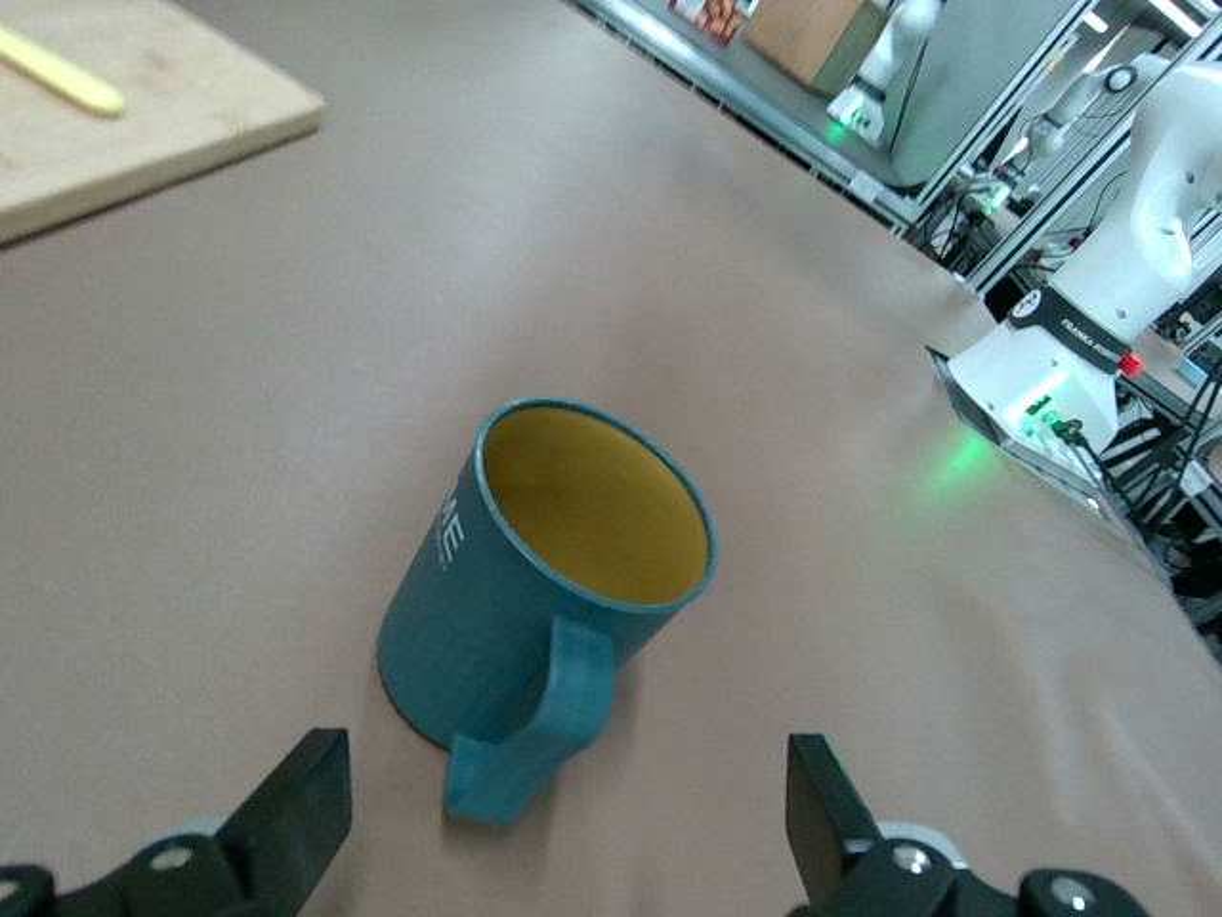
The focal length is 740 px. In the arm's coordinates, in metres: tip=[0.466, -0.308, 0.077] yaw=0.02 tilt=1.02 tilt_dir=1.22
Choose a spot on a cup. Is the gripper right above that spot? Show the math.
Cup: at (569, 543)
Spot straight below the gripper: (440, 869)
Gap right in the image ≈ 0.015 m
Gap up in the image ≈ 0.096 m
Image right, in the arm's axes = (cos(yaw), sin(yaw)) = (cos(0.02), sin(0.02)) = (1.000, 0.020)
Image up, in the arm's axes = (-sin(yaw), cos(yaw)) = (-0.020, 1.000)
Move = gap right × image right + gap up × image up = 0.015 × (1.000, 0.020) + 0.096 × (-0.020, 1.000) = (0.013, 0.096) m
Goal = tip + move = (0.466, -0.308) + (0.013, 0.096) = (0.479, -0.212) m
Distance to move = √(0.013² + 0.096²) = 0.097 m
Lined up (within 0.02 m)? 0.097 ≥ 0.02, so no
